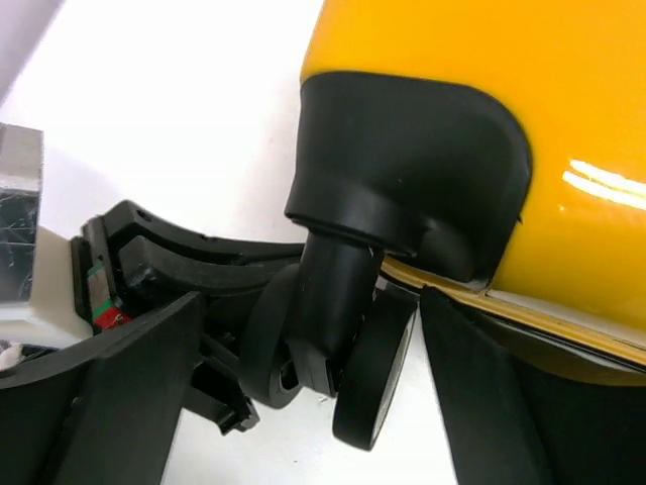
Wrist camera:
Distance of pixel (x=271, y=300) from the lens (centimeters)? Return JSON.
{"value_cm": 14.9}

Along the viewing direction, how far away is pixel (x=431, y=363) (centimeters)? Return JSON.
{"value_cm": 13.5}

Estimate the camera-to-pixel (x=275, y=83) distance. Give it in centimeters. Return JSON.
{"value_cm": 37.9}

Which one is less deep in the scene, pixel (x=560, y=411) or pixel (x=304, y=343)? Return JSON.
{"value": "pixel (x=560, y=411)"}

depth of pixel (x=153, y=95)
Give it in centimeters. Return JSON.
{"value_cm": 42.1}

